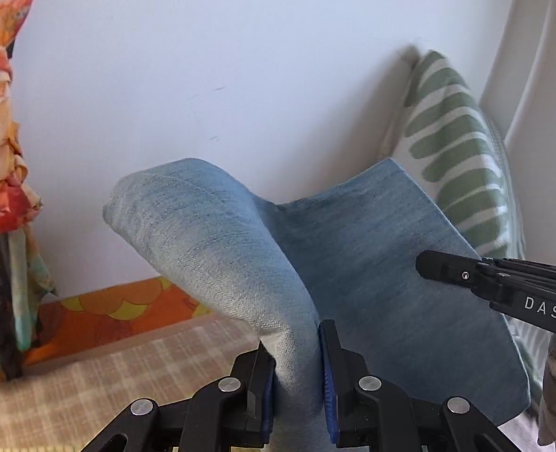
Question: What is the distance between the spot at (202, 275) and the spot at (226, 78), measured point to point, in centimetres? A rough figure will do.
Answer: 23 centimetres

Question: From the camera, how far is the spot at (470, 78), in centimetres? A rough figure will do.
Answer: 57 centimetres

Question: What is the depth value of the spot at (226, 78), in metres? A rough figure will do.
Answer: 0.26 metres

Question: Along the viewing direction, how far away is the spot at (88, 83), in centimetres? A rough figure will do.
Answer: 18 centimetres

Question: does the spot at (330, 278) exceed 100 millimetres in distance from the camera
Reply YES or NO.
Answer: YES

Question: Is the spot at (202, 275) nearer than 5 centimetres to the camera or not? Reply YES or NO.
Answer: NO

